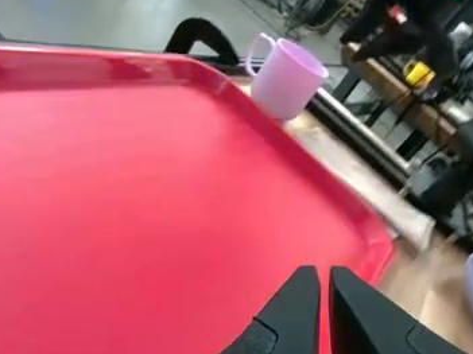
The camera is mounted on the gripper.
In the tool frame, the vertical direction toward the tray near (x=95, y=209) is down.
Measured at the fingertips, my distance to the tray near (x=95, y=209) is 25.2 cm.
